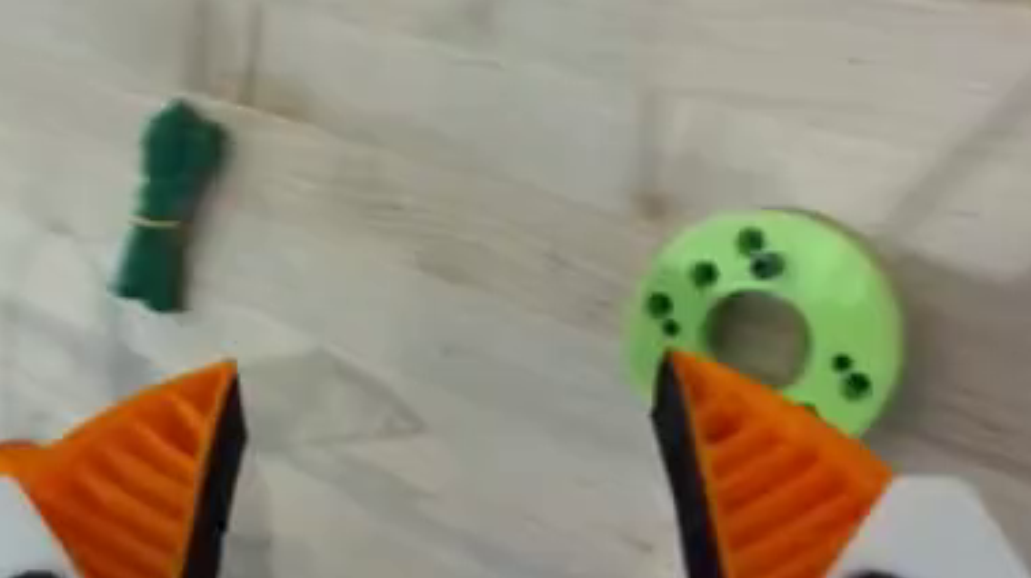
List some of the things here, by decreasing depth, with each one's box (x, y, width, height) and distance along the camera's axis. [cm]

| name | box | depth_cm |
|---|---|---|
| green string bundle | [112, 101, 114, 213] | 45.7 |
| green plastic ring | [622, 210, 281, 226] | 32.1 |

